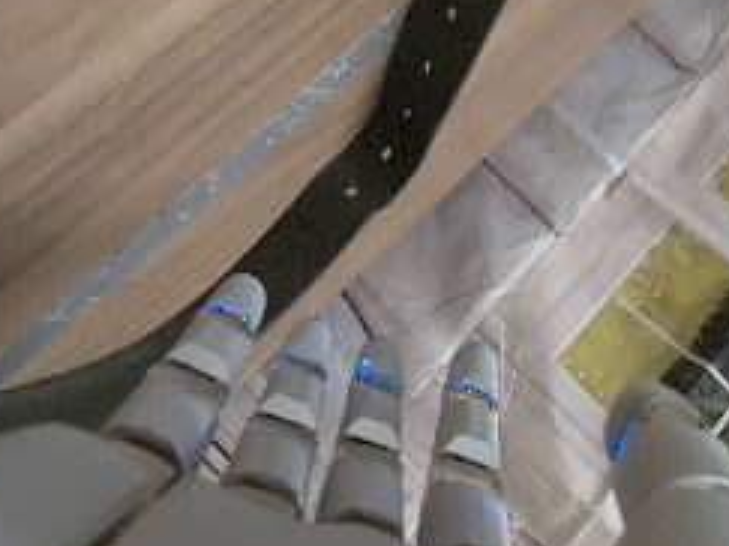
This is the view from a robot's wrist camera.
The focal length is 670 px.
the surface at <526, 247>-the surface at <145, 328> closer to camera: surface at <145, 328>
distance between the surface at <394, 22> and the surface at <595, 19> (mm): 298
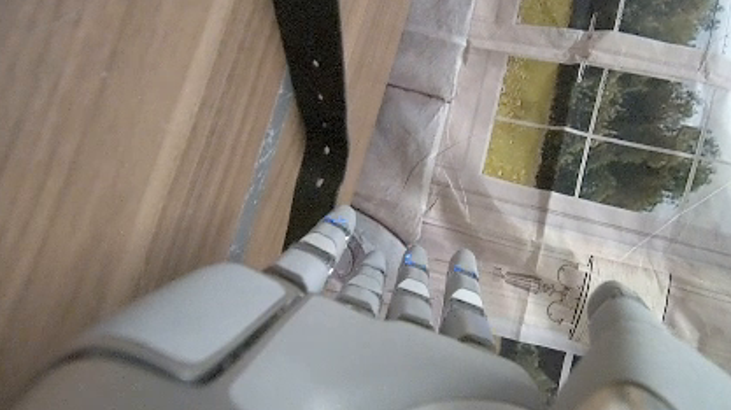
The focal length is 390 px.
distance between the surface at <540, 379> and the surface at <468, 16> (mm): 467
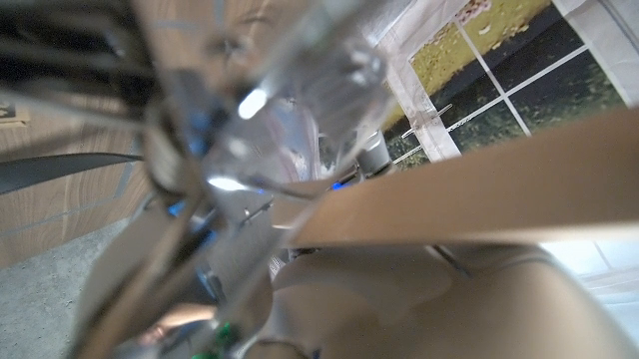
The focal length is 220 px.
distance between the surface at <407, 45> and the surface at <501, 55> (mm): 130
